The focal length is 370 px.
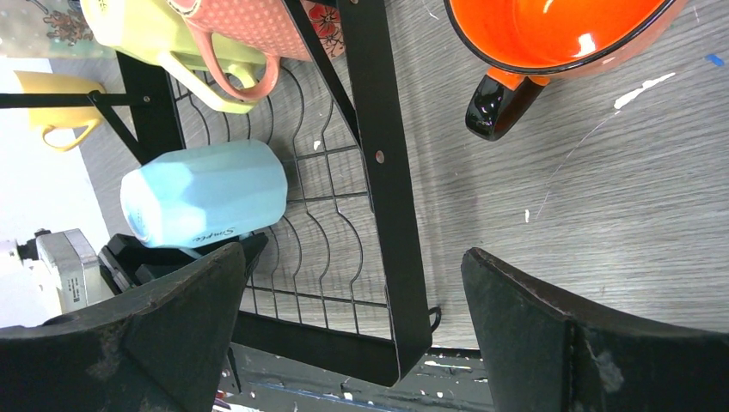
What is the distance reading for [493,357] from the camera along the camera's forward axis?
11.6cm

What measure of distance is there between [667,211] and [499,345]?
5.93 inches

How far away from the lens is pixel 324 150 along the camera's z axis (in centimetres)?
30.1

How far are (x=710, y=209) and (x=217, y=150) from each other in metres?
0.317

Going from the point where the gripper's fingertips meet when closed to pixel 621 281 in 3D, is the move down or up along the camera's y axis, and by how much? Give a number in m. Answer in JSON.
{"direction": "down", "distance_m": 0.023}

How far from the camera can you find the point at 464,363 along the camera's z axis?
0.291m

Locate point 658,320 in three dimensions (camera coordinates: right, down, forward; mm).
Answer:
(168, 62, 207)

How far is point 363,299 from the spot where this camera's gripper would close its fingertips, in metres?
0.201

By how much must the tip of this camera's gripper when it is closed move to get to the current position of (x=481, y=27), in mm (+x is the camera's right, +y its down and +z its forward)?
(59, -103, 22)

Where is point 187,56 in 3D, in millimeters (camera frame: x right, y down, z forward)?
(-120, -108, 257)

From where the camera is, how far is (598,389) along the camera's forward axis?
0.066 metres

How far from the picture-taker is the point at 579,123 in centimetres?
20.9

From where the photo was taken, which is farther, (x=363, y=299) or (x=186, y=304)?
(x=363, y=299)

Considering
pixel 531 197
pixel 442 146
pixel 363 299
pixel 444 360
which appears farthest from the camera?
pixel 363 299

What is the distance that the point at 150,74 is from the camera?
15.25 inches

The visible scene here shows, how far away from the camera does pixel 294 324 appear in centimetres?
37.0

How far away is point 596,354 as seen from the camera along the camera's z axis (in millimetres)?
67

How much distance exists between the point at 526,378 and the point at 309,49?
179mm

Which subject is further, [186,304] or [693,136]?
[693,136]

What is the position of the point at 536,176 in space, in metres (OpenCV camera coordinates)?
(0.109, -0.021, 0.229)

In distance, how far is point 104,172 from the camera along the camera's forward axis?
0.648 m

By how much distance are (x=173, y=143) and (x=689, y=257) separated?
44.4 cm

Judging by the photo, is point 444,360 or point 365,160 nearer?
point 365,160

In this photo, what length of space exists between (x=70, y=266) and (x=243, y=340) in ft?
0.574

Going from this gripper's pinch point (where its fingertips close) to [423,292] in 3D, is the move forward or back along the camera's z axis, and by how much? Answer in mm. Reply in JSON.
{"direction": "forward", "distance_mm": 117}

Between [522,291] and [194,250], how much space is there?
299mm

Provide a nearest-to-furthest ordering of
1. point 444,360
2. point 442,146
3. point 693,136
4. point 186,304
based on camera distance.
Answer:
point 186,304 < point 693,136 < point 442,146 < point 444,360
